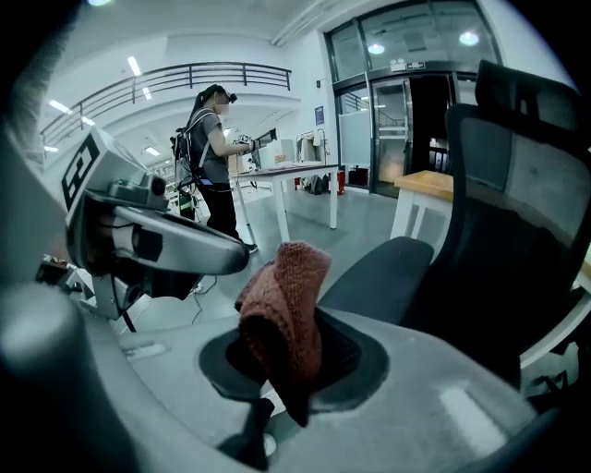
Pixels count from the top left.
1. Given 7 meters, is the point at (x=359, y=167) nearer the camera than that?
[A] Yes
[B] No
[A]
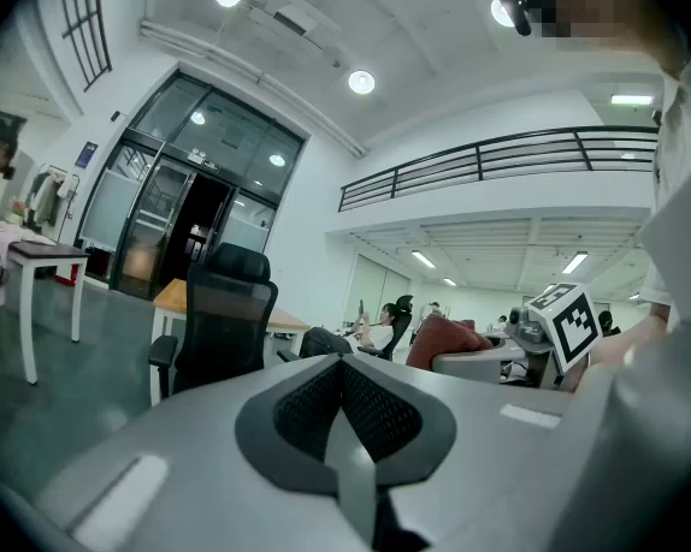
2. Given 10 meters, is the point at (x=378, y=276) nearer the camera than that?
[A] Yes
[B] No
[A]
